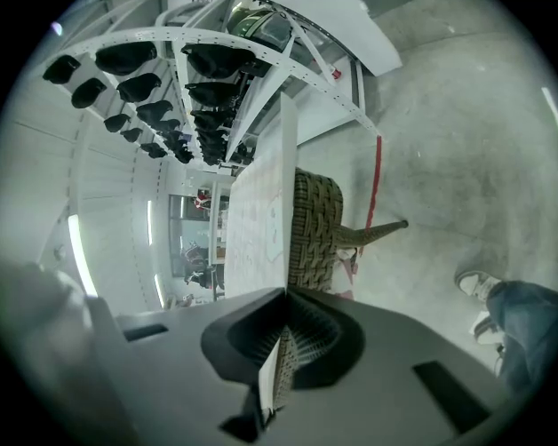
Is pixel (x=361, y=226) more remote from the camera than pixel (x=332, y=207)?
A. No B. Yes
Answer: B
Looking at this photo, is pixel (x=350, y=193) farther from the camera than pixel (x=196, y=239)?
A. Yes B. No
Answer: B
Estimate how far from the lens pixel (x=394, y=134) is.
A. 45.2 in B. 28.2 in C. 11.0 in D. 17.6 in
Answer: D
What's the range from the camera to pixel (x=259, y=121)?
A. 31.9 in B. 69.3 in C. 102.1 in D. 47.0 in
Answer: B
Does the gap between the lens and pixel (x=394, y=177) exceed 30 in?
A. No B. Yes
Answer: A
